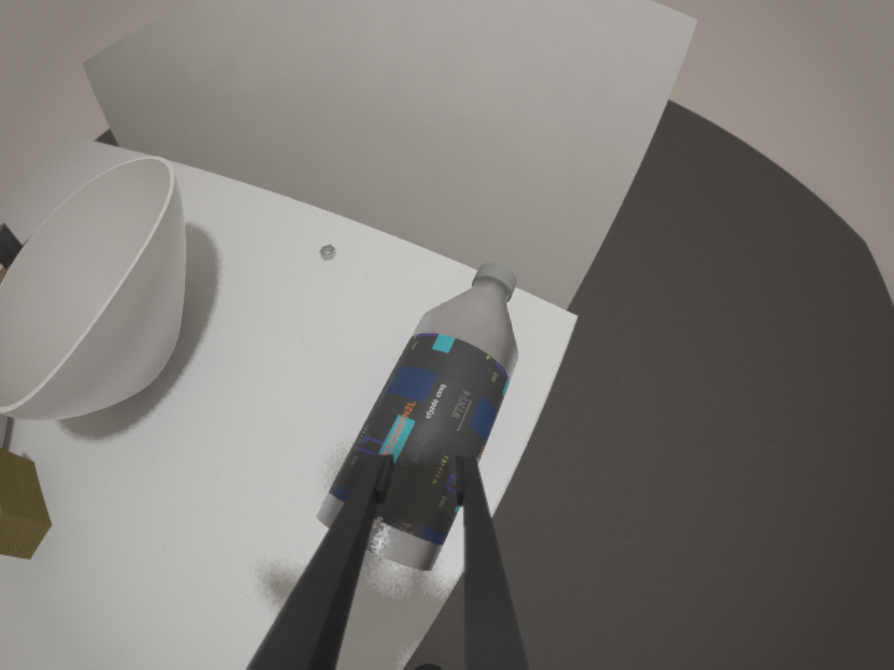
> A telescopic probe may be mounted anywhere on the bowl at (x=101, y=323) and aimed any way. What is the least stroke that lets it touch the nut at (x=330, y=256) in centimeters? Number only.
12
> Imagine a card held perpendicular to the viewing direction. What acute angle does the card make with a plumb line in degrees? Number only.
60
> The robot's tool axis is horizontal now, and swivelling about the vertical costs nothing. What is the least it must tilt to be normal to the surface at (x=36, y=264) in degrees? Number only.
17
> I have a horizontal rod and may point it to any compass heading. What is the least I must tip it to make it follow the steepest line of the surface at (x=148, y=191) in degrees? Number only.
70
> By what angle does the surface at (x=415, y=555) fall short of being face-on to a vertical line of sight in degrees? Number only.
43
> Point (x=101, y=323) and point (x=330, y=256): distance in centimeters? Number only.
20
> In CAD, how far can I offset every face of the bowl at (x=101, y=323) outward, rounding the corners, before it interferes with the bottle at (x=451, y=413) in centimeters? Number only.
15
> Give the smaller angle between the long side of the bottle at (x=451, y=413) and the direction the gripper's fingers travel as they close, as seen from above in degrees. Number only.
68
